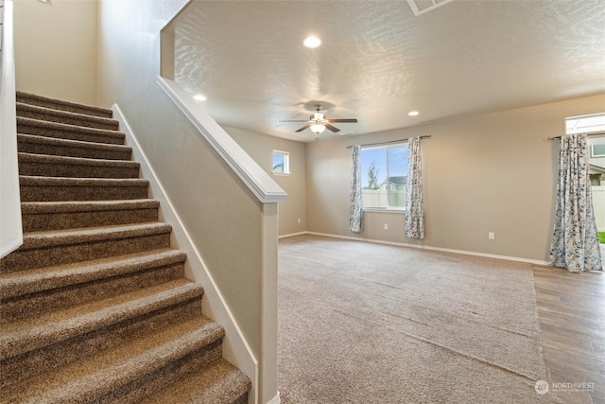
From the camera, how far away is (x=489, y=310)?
2568mm

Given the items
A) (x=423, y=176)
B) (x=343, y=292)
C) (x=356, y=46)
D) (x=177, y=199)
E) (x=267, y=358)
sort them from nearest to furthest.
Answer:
(x=267, y=358) → (x=177, y=199) → (x=356, y=46) → (x=343, y=292) → (x=423, y=176)

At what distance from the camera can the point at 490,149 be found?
182 inches

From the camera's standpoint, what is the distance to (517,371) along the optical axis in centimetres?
171

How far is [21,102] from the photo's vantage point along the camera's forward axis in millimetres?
2357

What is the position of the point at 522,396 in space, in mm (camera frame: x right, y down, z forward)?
(1257, 1114, 1509)

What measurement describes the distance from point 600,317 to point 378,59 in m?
3.23

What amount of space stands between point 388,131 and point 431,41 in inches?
138

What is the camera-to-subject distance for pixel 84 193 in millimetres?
1912

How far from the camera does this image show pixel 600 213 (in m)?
4.03

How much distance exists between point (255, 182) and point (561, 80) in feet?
13.7

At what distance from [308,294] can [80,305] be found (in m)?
2.07

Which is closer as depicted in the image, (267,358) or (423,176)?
(267,358)

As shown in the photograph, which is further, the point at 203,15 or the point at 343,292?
the point at 343,292

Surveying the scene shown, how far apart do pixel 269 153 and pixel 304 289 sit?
4.03 metres

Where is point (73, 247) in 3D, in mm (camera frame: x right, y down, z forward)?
(-1298, 257, 1494)

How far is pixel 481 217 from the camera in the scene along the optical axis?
186 inches

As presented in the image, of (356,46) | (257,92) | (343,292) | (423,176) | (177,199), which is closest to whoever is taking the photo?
(177,199)

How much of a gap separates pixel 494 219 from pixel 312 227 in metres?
4.10

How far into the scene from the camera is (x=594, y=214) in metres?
3.80

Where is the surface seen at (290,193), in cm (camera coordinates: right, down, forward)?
(-31, -22, 685)

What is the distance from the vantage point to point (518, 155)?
14.3 ft
